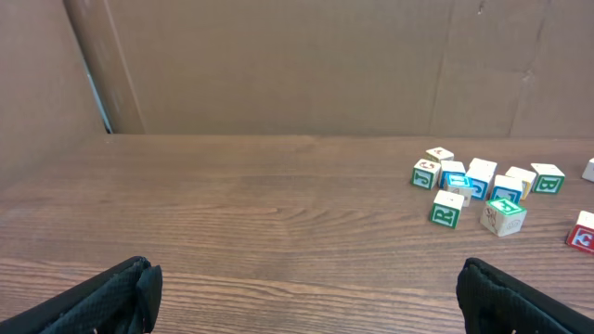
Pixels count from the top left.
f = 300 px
### If I flick the blue-faced cube at column 458, row 185 sideways toward whichever left-or-right border of the image is farthest, does it go right or left? Answer in JSON.
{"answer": "left"}

### Which side edge of the image, right or left, would the blue-faced cube at column 458, row 185 reach first if pushed sideways along the shortest route out? Answer in JSON.
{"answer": "right"}

